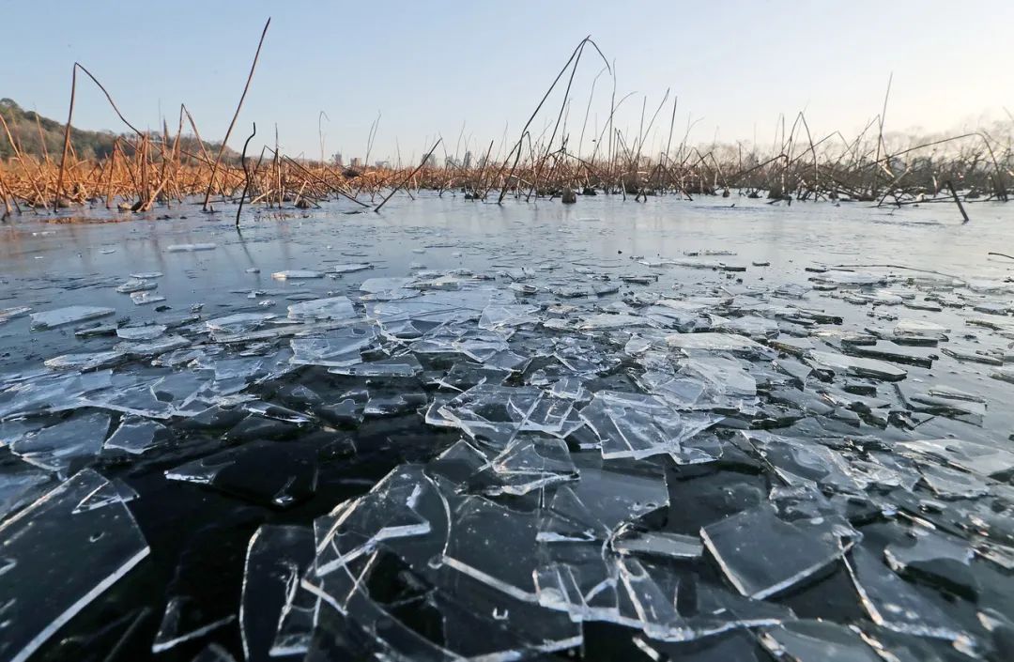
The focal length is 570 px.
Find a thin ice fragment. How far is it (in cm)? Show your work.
Location: (772, 549)
Opposite edges: (709, 551), (849, 546)
Size in pixels = sqrt((849 - 709)^2 + (551 - 546)^2) = 140 px
True size ≈ 11.7 cm
Distance = focal length * true size / size in pixels = 570 * 11.7 / 140 = 47.6 cm
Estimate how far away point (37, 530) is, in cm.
47.6
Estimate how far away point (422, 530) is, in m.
0.481
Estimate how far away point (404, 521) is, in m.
0.484
